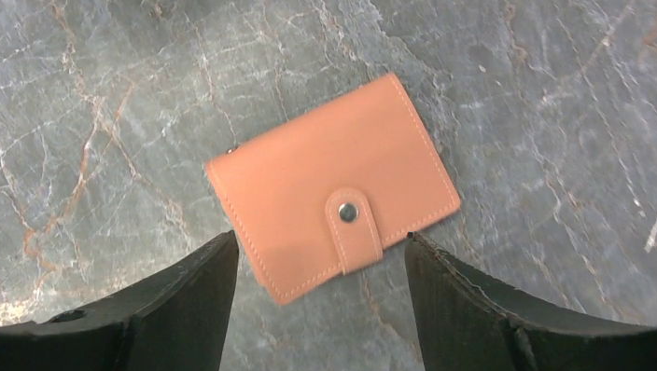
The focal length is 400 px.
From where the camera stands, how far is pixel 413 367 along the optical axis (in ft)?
0.732

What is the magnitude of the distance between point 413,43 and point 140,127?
0.494 feet

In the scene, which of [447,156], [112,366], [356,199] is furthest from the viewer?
[447,156]

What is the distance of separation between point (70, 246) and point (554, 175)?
26.5 cm

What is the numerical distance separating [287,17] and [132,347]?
0.185 metres

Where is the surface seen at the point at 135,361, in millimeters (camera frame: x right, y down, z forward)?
(-33, 30, 68)

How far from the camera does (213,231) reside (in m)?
0.215

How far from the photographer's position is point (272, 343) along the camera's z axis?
0.721ft

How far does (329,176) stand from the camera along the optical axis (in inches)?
7.75

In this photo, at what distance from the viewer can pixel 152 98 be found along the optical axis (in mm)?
211

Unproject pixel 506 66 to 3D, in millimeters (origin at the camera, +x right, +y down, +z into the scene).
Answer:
(95, -63, 217)

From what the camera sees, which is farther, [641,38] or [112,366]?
[641,38]

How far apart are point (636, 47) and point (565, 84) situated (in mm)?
44

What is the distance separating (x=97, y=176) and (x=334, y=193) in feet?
0.416

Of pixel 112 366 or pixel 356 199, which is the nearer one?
pixel 112 366

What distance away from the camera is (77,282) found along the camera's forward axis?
0.214m

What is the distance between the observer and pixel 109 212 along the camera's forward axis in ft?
0.699

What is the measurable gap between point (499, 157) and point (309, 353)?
150 mm

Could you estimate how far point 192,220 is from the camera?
21.5 cm

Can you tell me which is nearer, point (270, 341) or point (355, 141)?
point (355, 141)

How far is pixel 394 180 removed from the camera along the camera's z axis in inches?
7.78

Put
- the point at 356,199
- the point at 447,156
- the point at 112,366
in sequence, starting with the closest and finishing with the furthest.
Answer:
the point at 112,366
the point at 356,199
the point at 447,156

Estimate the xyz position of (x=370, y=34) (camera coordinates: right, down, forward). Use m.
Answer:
(0.022, -0.079, 0.213)
